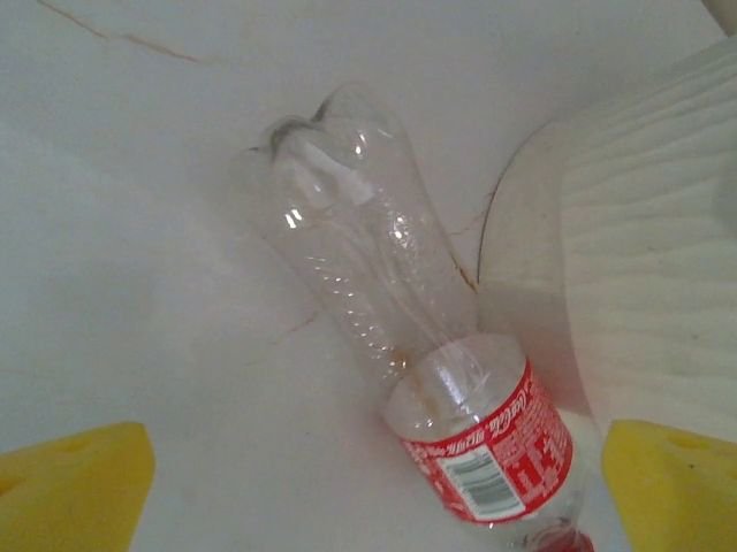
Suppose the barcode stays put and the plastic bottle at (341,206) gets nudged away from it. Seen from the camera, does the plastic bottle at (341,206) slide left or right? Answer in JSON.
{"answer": "left"}

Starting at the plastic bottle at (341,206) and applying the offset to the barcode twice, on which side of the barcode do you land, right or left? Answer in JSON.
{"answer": "right"}

